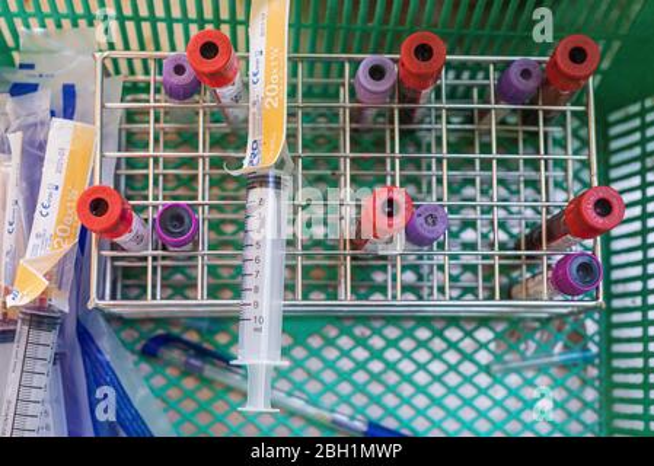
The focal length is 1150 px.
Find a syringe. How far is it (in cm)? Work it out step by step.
Position in the image: (261, 286)
Endpoints: (258, 411), (270, 172)
Size in the image = sqrt((270 - 258)^2 + (411 - 172)^2) = 239 px
Actual size ≈ 9.5 cm
Distance = focal length * actual size / size in the image = 1150 * 9.5 / 239 = 45.7 cm
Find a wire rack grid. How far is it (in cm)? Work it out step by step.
Position in the image: (348, 160)
Endpoints: (95, 178), (593, 182)
Size in the image = sqrt((593 - 95)^2 + (182 - 178)^2) = 498 px
Actual size ≈ 22.7 cm
Distance = focal length * actual size / size in the image = 1150 * 22.7 / 498 = 52.4 cm
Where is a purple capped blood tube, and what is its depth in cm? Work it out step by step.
Position in the image: (562, 278)
Endpoints: (511, 296), (600, 265)
Size in the image = sqrt((600 - 511)^2 + (296 - 265)^2) = 94 px
Actual size ≈ 3.8 cm
Distance = focal length * actual size / size in the image = 1150 * 3.8 / 94 = 46.5 cm
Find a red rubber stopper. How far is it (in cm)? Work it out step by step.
Position in the image: (213, 58)
Endpoints: (198, 32), (227, 85)
Size in the image = sqrt((227 - 198)^2 + (85 - 32)^2) = 60 px
Actual size ≈ 2.3 cm
Distance = focal length * actual size / size in the image = 1150 * 2.3 / 60 = 44.1 cm
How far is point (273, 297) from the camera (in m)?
0.456
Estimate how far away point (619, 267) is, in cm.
54.1
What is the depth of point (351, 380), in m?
0.537
